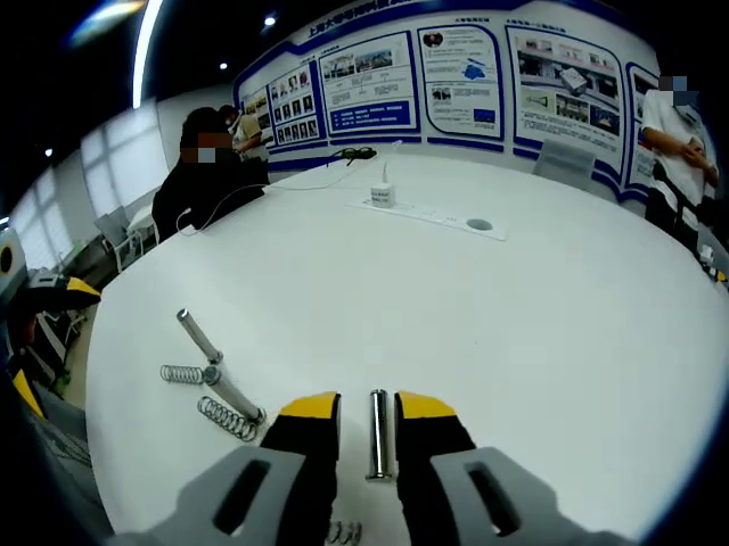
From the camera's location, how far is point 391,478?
92 mm

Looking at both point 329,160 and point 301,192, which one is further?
point 329,160

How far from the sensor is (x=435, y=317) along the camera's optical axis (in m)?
0.197

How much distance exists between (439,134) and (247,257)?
207.8 cm

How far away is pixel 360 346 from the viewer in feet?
0.600

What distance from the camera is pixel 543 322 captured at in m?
0.172

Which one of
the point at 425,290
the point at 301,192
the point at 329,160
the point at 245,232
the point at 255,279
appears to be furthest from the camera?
the point at 329,160

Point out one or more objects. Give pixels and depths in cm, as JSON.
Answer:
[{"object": "table", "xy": [308, 239], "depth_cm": 34.3}]

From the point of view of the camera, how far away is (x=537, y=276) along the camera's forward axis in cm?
22.3

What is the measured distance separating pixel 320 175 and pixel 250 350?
2.184 feet

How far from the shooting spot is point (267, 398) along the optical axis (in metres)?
0.149

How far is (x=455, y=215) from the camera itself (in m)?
0.362

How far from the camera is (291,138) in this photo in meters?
2.878

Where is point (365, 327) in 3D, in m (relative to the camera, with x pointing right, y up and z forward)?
(-0.003, -0.038, 0.198)

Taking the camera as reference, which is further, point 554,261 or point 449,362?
point 554,261

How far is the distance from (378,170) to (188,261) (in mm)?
589

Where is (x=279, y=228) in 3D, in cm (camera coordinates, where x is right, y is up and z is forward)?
(-15.7, 9.4, 39.5)

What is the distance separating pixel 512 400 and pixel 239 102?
5062 mm
